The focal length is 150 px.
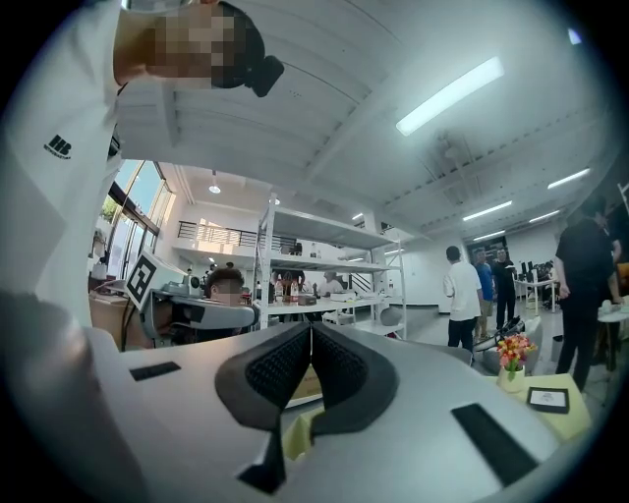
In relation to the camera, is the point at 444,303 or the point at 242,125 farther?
the point at 444,303

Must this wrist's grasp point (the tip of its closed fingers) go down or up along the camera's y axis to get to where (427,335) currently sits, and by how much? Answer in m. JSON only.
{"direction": "down", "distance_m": 2.074}

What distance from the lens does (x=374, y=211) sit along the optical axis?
288.9 cm

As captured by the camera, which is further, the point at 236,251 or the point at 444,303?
the point at 236,251

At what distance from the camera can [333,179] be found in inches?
97.82

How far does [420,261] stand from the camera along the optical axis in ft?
16.864

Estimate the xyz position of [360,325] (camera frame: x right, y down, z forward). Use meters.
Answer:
(0.715, 1.180, 2.025)

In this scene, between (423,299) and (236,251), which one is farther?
(236,251)

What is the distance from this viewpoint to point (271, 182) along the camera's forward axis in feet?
6.871

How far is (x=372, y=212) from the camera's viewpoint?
2822 millimetres

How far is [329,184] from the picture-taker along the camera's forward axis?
2.495m

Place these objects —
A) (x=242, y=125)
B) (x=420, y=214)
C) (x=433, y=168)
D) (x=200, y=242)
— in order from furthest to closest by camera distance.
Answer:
(x=200, y=242)
(x=420, y=214)
(x=433, y=168)
(x=242, y=125)

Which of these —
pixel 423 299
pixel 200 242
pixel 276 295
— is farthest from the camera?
pixel 200 242

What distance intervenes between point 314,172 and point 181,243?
7542 mm

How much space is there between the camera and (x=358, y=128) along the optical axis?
1.264m

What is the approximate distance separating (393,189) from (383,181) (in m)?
0.350

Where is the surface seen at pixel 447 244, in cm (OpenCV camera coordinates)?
(494.0, -15.5, 427.8)

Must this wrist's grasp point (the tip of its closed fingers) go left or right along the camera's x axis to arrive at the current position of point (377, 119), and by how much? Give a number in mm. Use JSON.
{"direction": "right", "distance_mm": 769}

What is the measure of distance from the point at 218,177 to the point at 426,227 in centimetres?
815.8

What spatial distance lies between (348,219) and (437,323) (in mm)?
5903

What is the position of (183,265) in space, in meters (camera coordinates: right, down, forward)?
(-7.516, 1.010, 6.821)

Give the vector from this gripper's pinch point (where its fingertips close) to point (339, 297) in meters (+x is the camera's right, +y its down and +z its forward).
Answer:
(0.310, 0.511, 1.519)

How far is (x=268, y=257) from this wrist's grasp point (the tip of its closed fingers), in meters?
1.109

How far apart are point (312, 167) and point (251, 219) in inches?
262.77

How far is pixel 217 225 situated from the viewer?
6.859 m

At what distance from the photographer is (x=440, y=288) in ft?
14.111

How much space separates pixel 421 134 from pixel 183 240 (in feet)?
29.732
